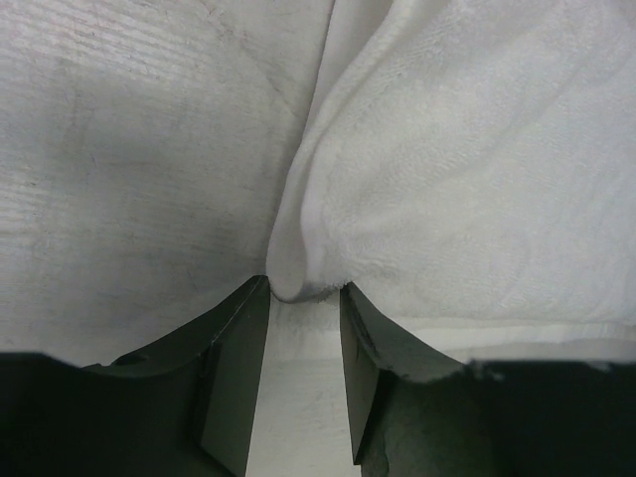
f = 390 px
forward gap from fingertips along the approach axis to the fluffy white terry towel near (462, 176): 4.8 cm
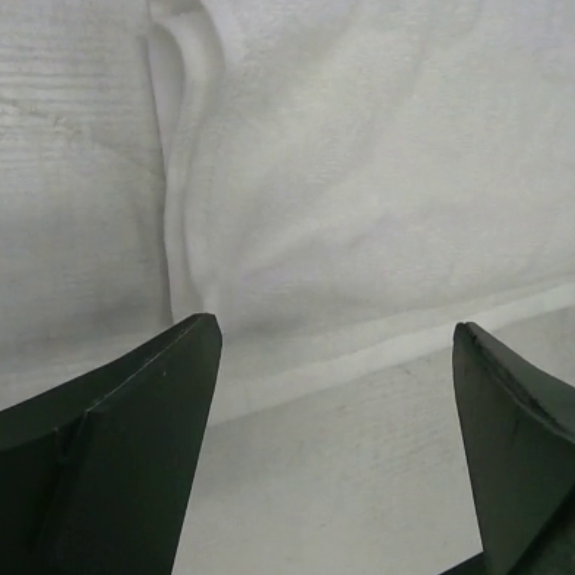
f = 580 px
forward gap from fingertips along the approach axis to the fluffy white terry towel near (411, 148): 13.6 cm
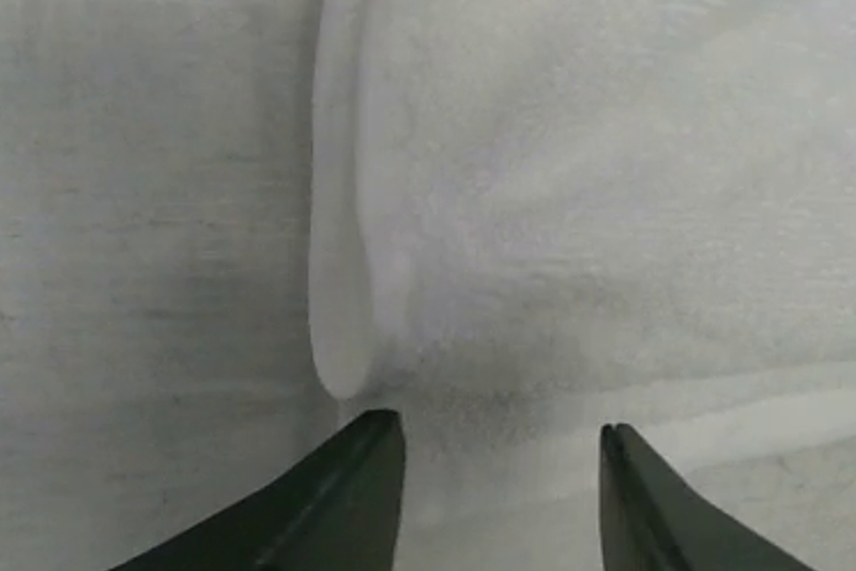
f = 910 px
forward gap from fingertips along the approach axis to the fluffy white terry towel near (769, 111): 6.3 cm
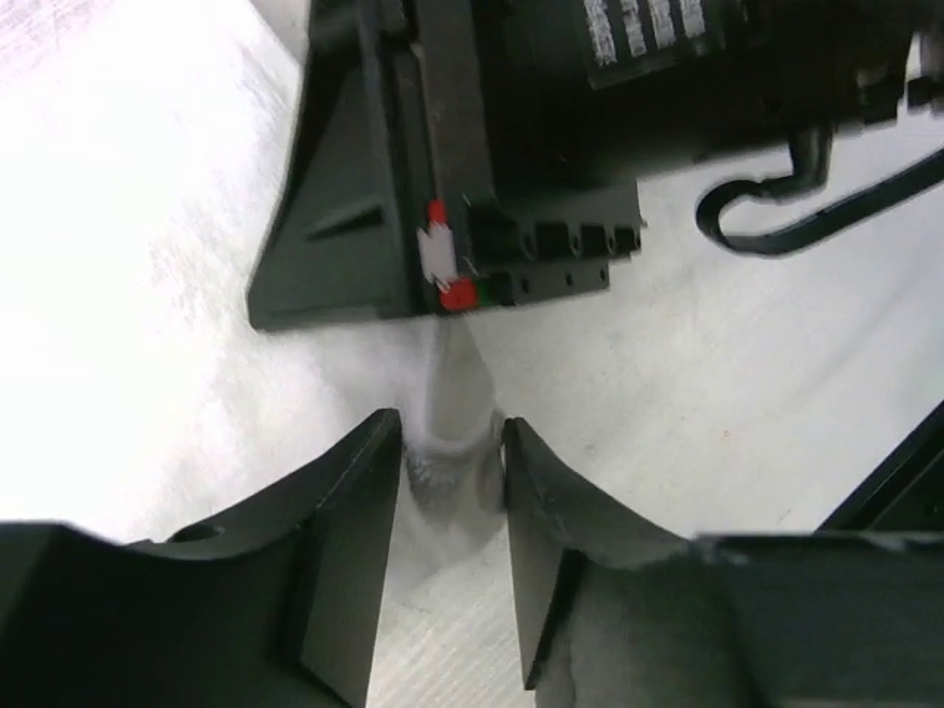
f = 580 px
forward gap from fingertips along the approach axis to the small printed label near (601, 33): 1.8 cm
